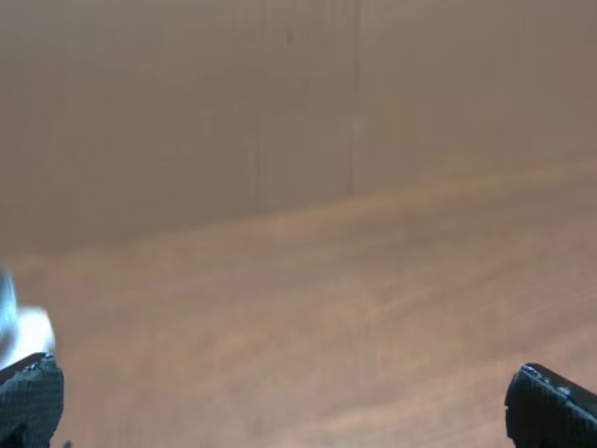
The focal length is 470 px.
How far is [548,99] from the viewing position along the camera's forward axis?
0.792 meters

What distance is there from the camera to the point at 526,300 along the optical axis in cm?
46.1

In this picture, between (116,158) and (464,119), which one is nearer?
(116,158)

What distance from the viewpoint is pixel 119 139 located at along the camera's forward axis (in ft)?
1.807

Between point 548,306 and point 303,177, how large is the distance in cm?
34.9

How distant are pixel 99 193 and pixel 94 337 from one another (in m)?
0.208

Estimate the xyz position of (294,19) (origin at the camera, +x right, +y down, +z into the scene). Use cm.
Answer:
(-0.5, -25.2, 57.3)

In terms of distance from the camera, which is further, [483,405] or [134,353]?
[134,353]

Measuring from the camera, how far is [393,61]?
0.650 metres

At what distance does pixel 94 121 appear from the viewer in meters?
0.532

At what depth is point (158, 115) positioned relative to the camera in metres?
0.556

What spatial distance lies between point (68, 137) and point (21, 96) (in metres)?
0.063

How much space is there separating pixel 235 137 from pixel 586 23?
0.609m

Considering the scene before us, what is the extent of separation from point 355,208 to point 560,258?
26.3cm

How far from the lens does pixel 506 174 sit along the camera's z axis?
0.785 m

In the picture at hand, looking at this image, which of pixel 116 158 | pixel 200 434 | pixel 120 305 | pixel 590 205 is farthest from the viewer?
pixel 590 205

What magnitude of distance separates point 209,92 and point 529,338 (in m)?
0.433

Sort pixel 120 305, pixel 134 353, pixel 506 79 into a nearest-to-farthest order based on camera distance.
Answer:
pixel 134 353 → pixel 120 305 → pixel 506 79

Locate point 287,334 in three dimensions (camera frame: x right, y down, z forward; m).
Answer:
(-0.010, 0.098, 0.423)

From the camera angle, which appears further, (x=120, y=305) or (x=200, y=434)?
(x=120, y=305)

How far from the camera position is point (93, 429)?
330mm

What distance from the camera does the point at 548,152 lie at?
84.5 centimetres

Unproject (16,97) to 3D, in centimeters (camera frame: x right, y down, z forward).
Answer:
(-30.2, -13.5, 49.2)
